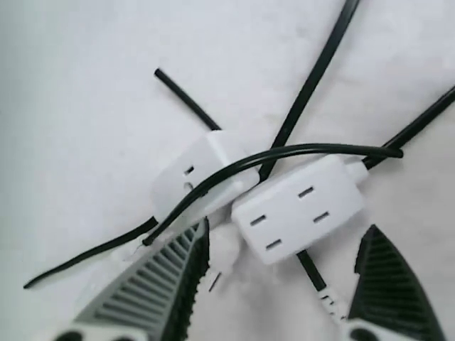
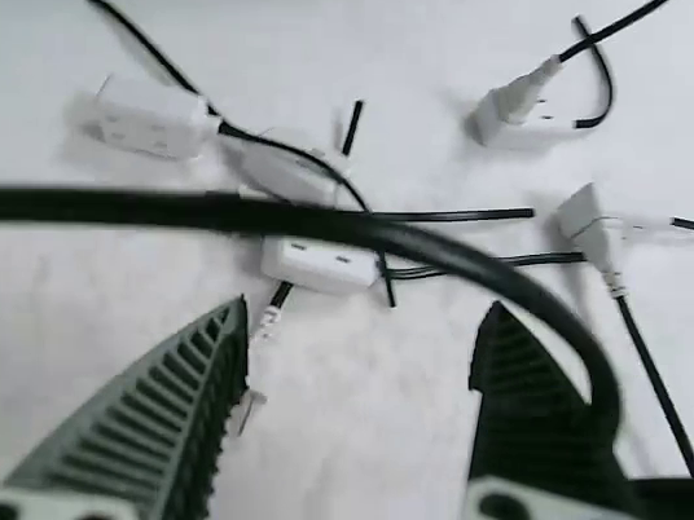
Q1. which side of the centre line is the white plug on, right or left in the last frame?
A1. Right

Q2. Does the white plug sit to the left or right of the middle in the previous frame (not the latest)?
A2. Right

